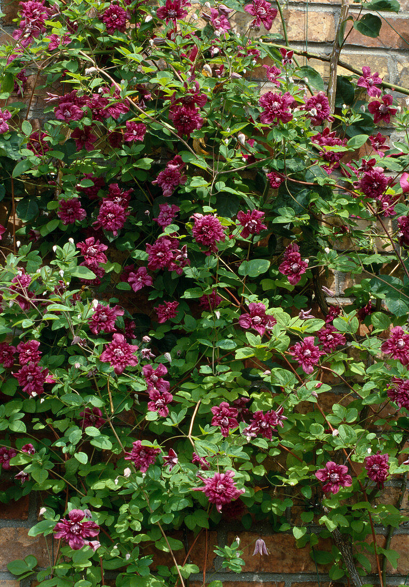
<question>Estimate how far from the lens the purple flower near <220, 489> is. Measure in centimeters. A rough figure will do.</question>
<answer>105</answer>
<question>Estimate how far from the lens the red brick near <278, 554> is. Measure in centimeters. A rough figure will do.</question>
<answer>128</answer>
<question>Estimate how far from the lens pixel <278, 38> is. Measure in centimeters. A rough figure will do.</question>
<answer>140</answer>
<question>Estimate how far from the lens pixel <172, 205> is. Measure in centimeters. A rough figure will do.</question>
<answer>130</answer>
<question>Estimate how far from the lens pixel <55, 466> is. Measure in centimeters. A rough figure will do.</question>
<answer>127</answer>
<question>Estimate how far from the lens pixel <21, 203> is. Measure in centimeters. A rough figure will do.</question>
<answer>135</answer>
